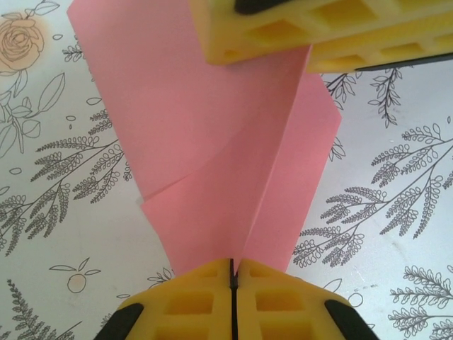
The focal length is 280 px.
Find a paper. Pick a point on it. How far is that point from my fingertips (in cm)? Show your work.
Where the fingertips would meet: pixel (234, 271), depth ≈ 9.4 cm
Paper: pixel (211, 127), depth ≈ 12.0 cm
Forward = object depth − fingertip depth = 12.0 − 9.4 = 2.6 cm
Right of the fingertips ≈ -0.9 cm
Down from the fingertips ≈ -5.3 cm
Straight-line distance = √(forward² + right² + down²) = √(2.6² + (-0.9)² + (-5.3)²) = 6.0 cm
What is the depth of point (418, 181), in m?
0.12
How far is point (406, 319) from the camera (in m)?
0.11
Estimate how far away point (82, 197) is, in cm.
12.3
